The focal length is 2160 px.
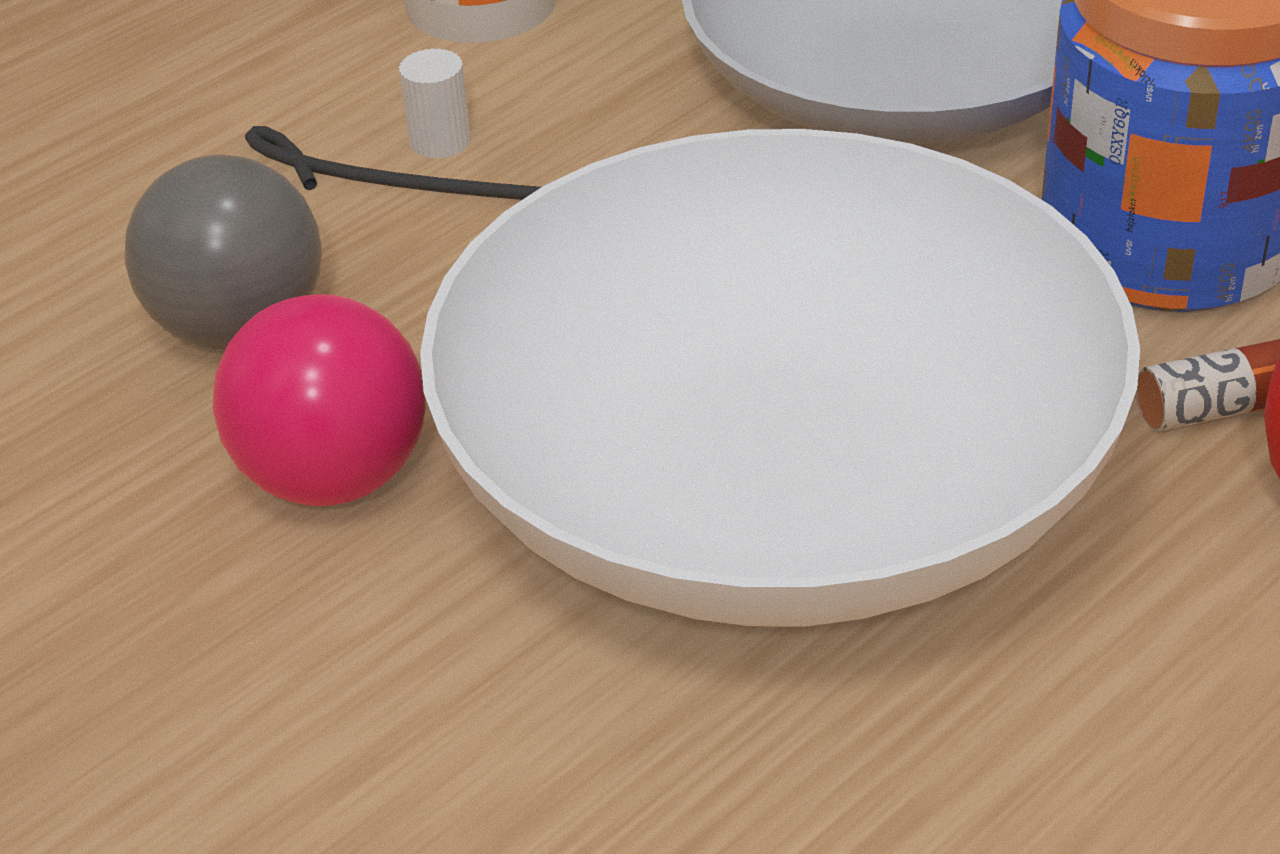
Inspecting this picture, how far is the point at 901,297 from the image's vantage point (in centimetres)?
62.6

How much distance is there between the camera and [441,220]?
0.688m

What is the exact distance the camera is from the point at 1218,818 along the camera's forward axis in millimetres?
500

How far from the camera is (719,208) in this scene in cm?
63.7

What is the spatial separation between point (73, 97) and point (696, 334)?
10.29 inches

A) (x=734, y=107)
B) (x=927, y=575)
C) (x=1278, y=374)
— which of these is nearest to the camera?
(x=927, y=575)

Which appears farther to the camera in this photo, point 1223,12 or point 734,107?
point 734,107

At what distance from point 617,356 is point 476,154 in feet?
0.417

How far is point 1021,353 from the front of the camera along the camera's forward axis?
1.963 ft

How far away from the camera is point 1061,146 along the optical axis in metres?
0.625

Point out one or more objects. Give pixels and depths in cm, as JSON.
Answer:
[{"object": "ball", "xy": [219, 247], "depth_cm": 60.5}]

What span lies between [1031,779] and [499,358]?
7.39 inches

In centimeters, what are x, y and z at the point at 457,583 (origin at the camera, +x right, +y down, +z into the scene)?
(-4.8, 4.1, 56.8)

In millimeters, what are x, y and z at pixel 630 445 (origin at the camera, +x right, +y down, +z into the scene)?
(-3, 5, 598)

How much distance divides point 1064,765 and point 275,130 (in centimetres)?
35.4

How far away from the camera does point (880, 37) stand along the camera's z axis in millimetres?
750

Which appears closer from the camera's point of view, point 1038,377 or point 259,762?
point 259,762

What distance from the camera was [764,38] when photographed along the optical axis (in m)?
0.745
